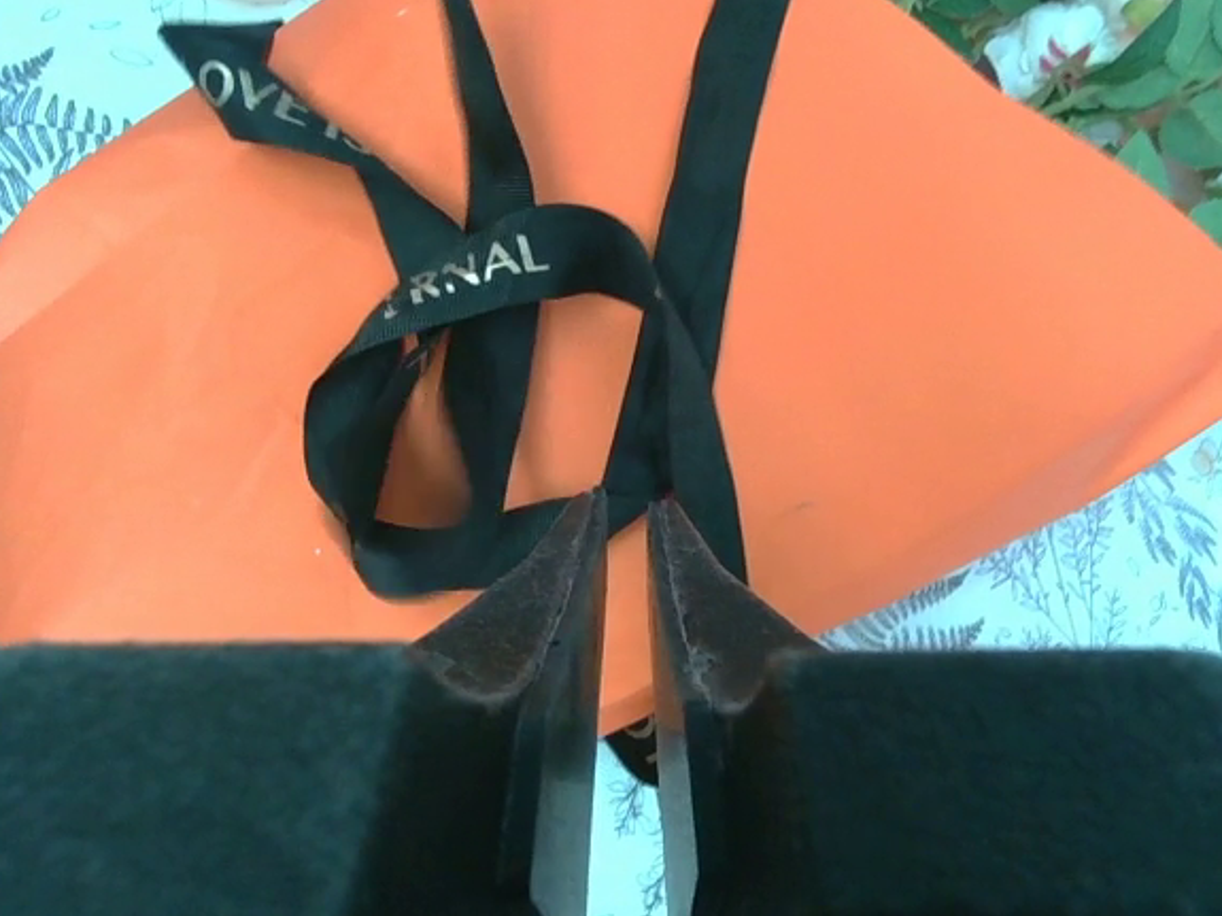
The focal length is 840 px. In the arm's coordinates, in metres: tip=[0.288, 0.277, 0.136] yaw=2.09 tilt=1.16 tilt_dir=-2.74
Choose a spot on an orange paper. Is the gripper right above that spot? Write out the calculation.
Orange paper: at (978, 326)
Spot straight below the gripper: (625, 516)
Offset right in the image ≈ 0.132 m
Offset up in the image ≈ 0.076 m
Image right, in the arm's axes = (cos(yaw), sin(yaw)) = (cos(2.09), sin(2.09)) = (-0.496, 0.868)
Image up, in the arm's axes = (-sin(yaw), cos(yaw)) = (-0.868, -0.496)
Move = offset right × image right + offset up × image up = 0.132 × (-0.496, 0.868) + 0.076 × (-0.868, -0.496) = (-0.131, 0.077) m
New position = tip + move = (0.288, 0.277) + (-0.131, 0.077) = (0.157, 0.354) m
Distance to move = √((-0.131)² + 0.077²) = 0.152 m
Lined up (within 0.02 m)? 0.152 ≥ 0.02, so no
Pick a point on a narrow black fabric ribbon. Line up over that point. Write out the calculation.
Narrow black fabric ribbon: at (477, 279)
Spot straight below the gripper: (625, 516)
Offset right in the image ≈ -0.026 m
Offset up in the image ≈ 0.065 m
Image right, in the arm's axes = (cos(yaw), sin(yaw)) = (cos(2.09), sin(2.09)) = (-0.496, 0.868)
Image up, in the arm's axes = (-sin(yaw), cos(yaw)) = (-0.868, -0.496)
Move = offset right × image right + offset up × image up = -0.026 × (-0.496, 0.868) + 0.065 × (-0.868, -0.496) = (-0.044, -0.055) m
New position = tip + move = (0.288, 0.277) + (-0.044, -0.055) = (0.244, 0.222) m
Distance to move = √((-0.044)² + (-0.055)²) = 0.070 m
Lined up already (within 0.02 m)? 0.070 ≥ 0.02, so no
